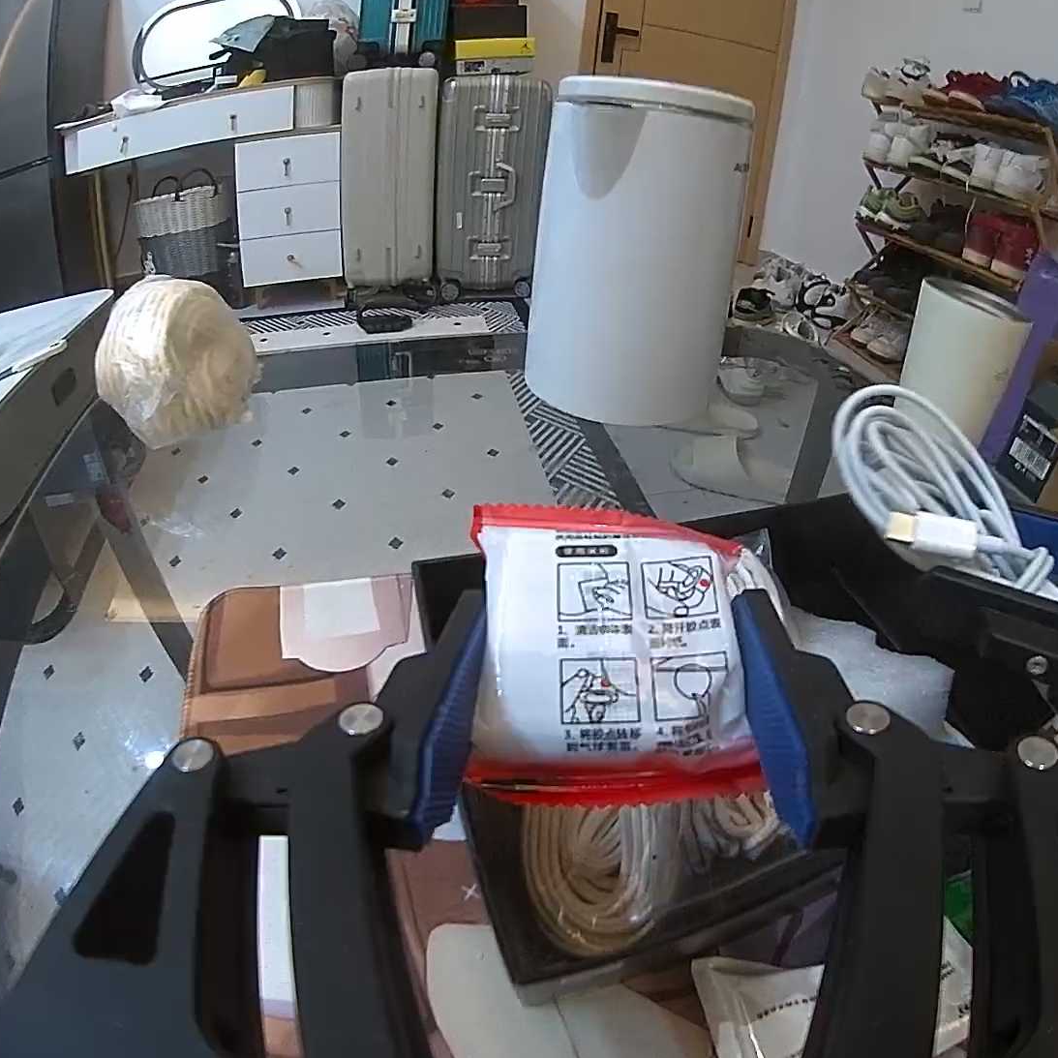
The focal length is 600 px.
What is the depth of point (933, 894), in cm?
4.3
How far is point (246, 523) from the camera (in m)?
0.267
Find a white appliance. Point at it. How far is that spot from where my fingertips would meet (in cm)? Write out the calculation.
Where the fingertips would meet: pixel (617, 604), depth ≈ 13.1 cm
White appliance: pixel (649, 162), depth ≈ 31.4 cm
Ahead = object depth - fingertip depth = 31.4 - 13.1 = 18.3 cm
Right of the fingertips ≈ 1.9 cm
Down from the fingertips ≈ -20.0 cm
Straight-line distance = sqrt(ahead^2 + right^2 + down^2) = sqrt(18.3^2 + 1.9^2 + (-20.0)^2) = 27.2 cm
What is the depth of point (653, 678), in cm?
10.0
